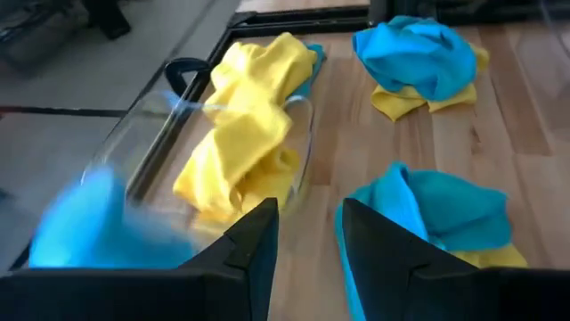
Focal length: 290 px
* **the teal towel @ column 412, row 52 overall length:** 175 millimetres.
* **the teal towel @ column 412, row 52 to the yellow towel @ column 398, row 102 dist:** 75 millimetres.
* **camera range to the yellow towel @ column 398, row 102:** 445 millimetres.
